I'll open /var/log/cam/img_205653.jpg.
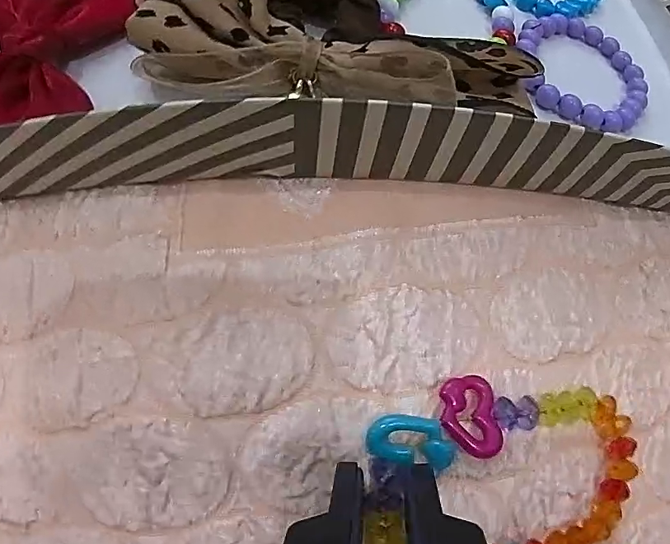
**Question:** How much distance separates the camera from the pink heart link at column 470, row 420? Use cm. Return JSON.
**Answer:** {"value_cm": 12.4}

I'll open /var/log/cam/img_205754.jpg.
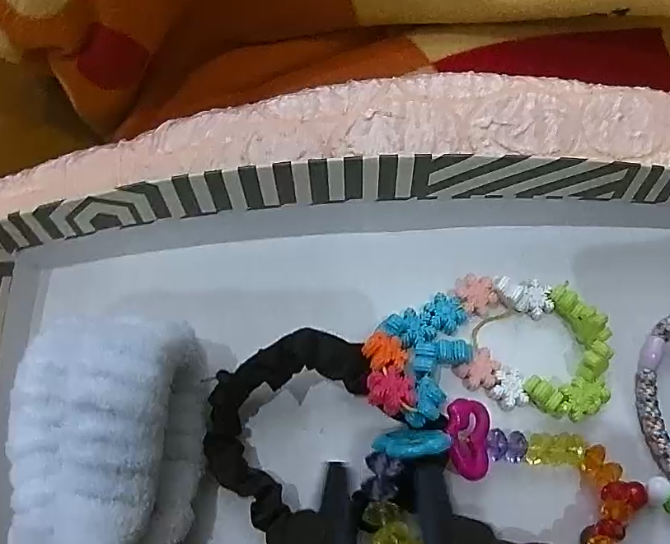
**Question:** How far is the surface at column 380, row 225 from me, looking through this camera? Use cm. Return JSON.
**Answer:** {"value_cm": 16.6}

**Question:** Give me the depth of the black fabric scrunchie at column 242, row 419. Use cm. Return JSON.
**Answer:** {"value_cm": 14.3}

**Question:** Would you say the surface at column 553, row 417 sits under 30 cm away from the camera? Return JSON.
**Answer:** {"value": true}

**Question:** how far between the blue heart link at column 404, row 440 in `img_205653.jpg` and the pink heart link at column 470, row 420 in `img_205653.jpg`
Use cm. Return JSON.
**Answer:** {"value_cm": 1.8}

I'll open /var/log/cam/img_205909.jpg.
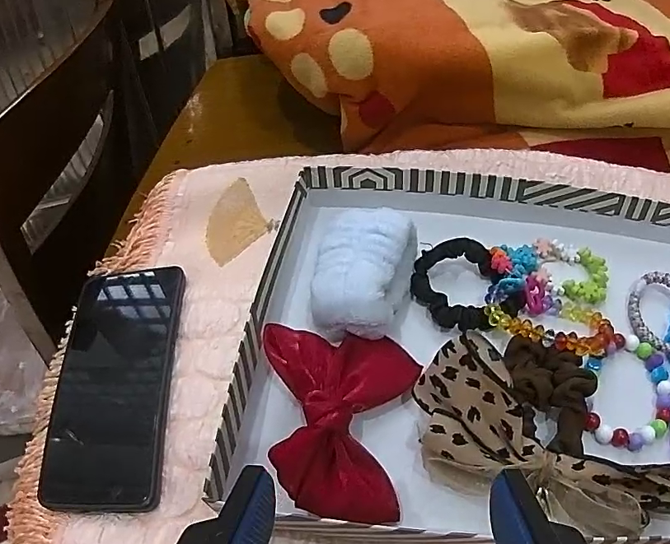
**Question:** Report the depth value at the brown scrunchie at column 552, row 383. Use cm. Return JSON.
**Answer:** {"value_cm": 22.7}

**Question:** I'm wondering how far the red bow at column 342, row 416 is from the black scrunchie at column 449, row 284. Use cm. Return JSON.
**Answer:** {"value_cm": 11.5}

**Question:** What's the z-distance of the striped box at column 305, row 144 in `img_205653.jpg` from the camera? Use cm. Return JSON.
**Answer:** {"value_cm": 13.4}

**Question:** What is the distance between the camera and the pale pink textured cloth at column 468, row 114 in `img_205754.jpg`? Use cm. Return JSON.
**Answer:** {"value_cm": 16.3}

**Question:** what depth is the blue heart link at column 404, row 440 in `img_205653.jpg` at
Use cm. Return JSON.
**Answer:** {"value_cm": 12.2}

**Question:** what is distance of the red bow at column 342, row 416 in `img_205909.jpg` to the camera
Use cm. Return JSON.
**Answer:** {"value_cm": 22.6}

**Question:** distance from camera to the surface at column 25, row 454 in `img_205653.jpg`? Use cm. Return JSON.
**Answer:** {"value_cm": 11.4}

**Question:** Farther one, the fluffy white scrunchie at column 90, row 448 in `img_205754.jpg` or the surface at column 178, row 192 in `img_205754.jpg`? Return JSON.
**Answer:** {"value": "surface at column 178, row 192 in `img_205754.jpg`"}

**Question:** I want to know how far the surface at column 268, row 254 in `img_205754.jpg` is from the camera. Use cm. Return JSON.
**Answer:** {"value_cm": 16.7}

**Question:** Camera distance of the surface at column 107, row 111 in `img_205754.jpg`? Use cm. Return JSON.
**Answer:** {"value_cm": 18.1}

